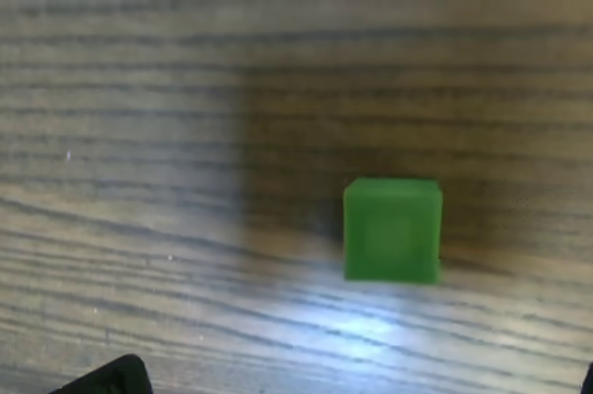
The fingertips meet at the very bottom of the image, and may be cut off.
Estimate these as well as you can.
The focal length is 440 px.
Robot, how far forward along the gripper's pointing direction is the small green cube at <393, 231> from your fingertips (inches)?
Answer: roughly 1.3in
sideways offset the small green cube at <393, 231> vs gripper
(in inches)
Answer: right: 0.3in
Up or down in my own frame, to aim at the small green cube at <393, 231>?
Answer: up
